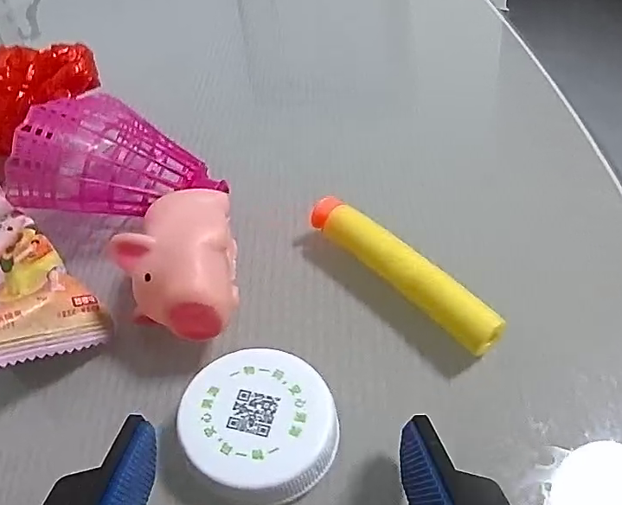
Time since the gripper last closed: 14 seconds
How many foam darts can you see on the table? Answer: There is one foam dart on the table.
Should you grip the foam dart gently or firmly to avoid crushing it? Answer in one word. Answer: Gently
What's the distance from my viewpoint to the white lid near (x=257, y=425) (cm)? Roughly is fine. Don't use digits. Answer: Twelve centimetres.
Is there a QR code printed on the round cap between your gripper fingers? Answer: Yes, the round cap has a QR code on it.
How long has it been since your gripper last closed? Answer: It has been 14 seconds since my gripper last closed.
